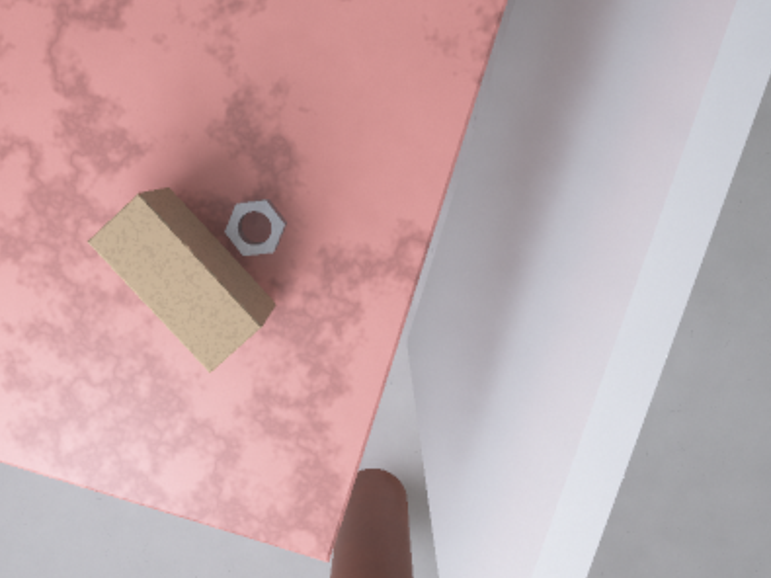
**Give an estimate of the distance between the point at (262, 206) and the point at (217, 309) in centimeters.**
6.4

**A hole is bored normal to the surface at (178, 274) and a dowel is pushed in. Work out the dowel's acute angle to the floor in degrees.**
90

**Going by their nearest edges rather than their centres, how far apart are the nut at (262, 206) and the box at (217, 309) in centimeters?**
0.7

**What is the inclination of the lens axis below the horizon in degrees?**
81

